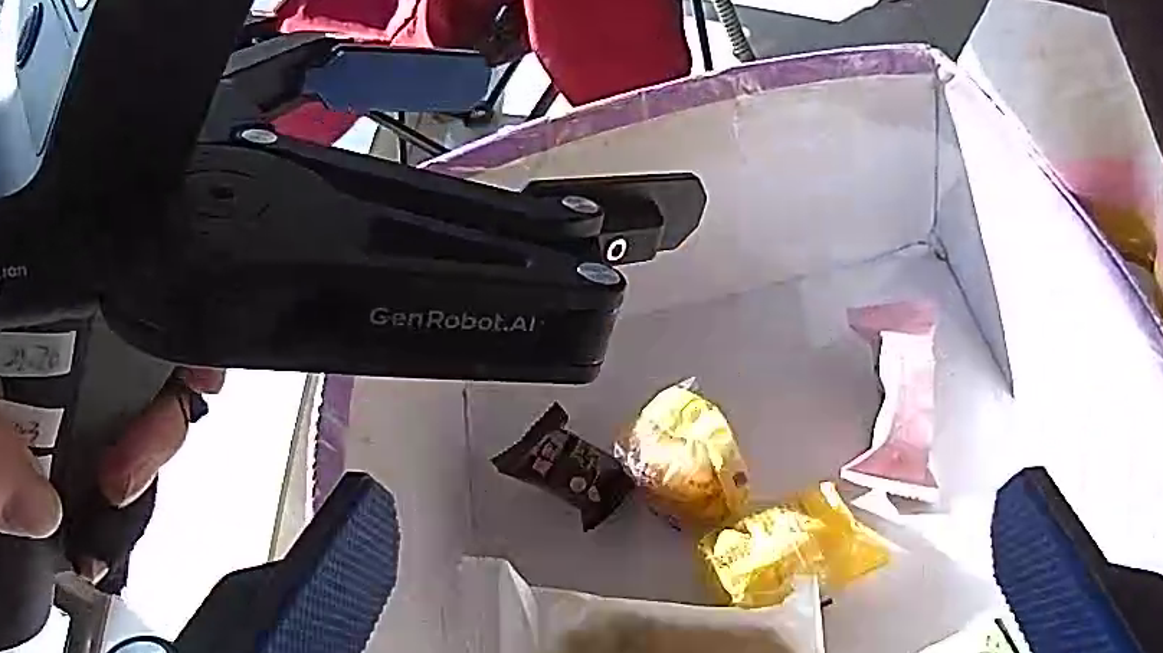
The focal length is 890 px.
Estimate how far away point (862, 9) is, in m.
1.32
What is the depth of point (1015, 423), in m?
0.35
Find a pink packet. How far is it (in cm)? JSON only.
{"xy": [895, 466], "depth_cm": 33.6}
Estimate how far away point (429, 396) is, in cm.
36.1
